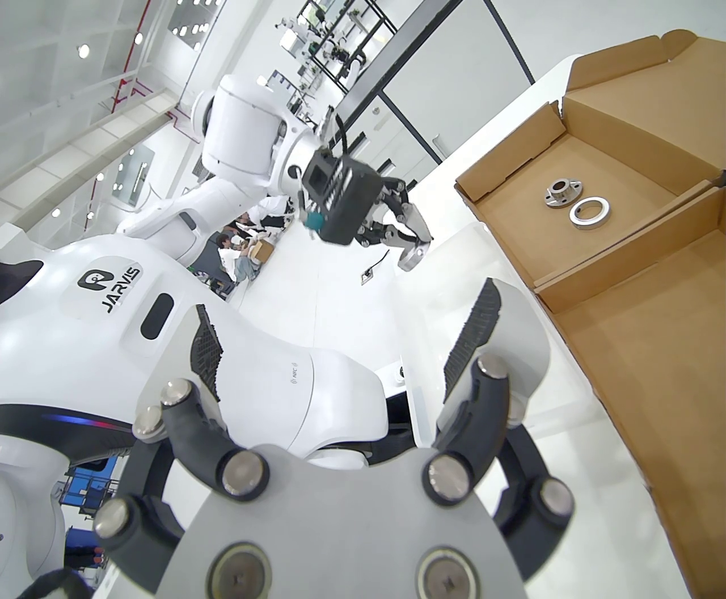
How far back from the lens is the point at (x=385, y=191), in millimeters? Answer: Somewhere near 297 mm.
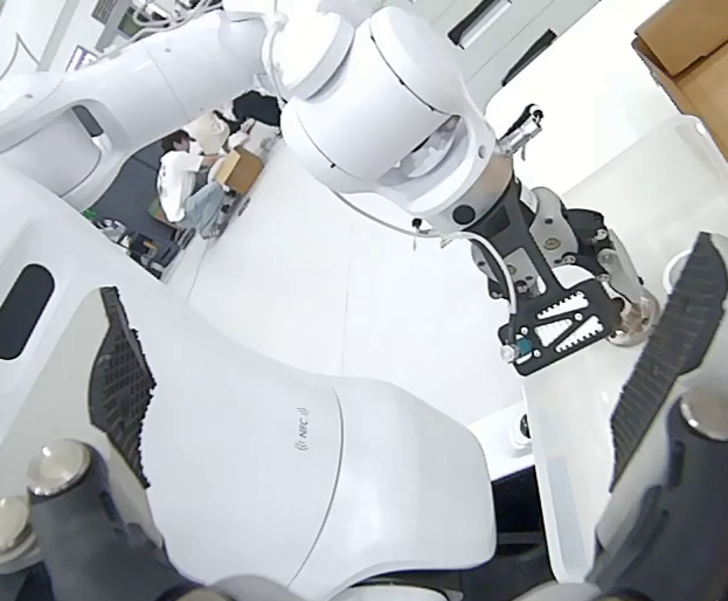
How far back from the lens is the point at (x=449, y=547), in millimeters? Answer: Somewhere near 517 mm.
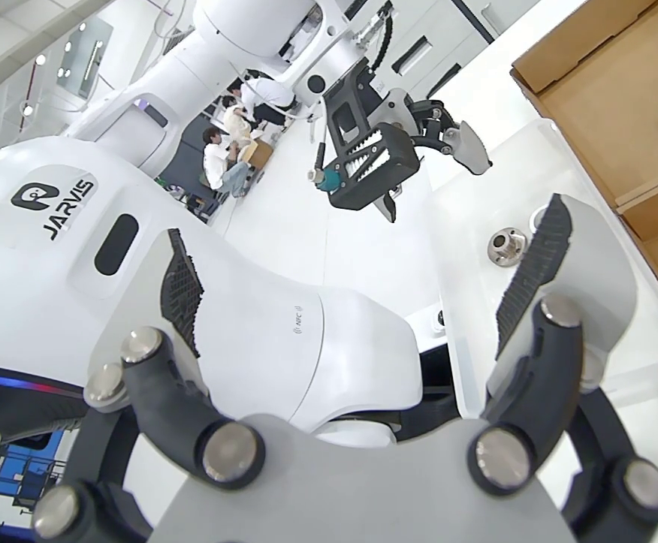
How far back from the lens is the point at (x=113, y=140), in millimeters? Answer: Somewhere near 433 mm.
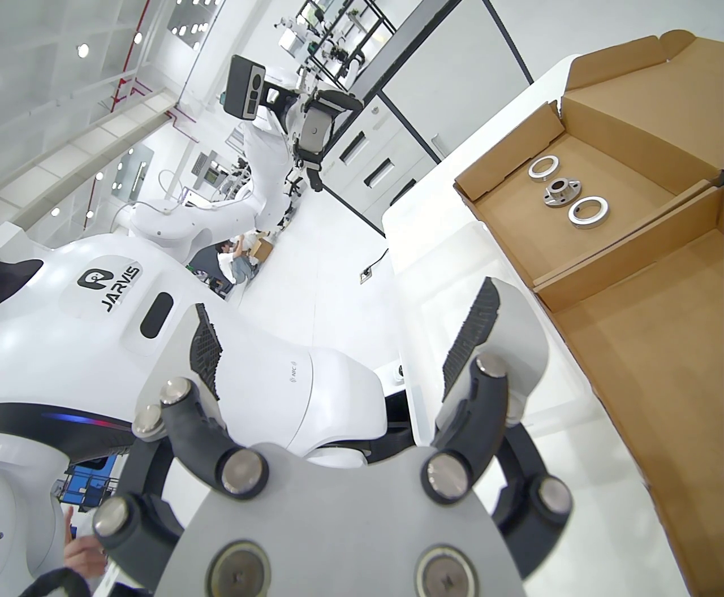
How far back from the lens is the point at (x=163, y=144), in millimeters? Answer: Somewhere near 5277 mm.
